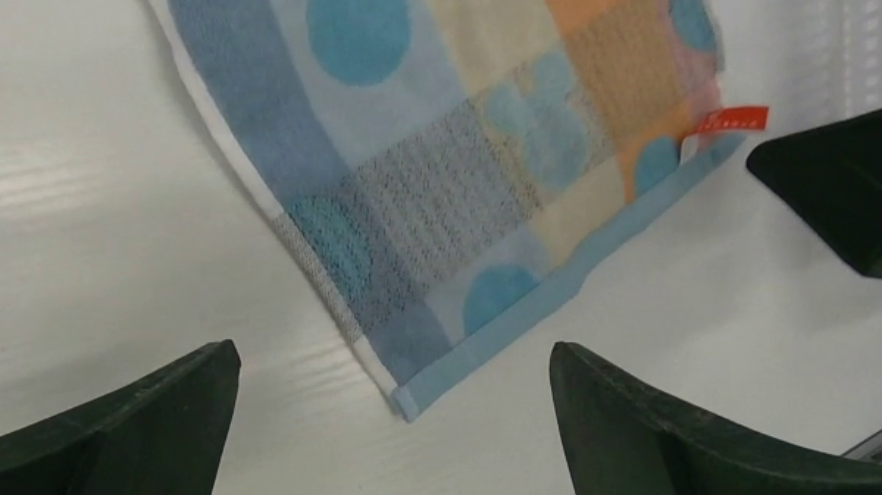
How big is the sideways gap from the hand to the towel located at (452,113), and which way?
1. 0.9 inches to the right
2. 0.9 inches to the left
1
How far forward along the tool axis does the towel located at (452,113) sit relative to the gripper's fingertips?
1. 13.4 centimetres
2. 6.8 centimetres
1
